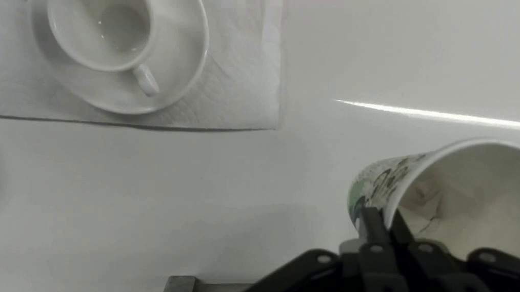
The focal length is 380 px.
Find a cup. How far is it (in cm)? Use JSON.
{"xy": [102, 28], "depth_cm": 26.6}
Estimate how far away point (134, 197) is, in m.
0.32
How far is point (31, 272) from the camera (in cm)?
32.3
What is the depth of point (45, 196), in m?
0.31
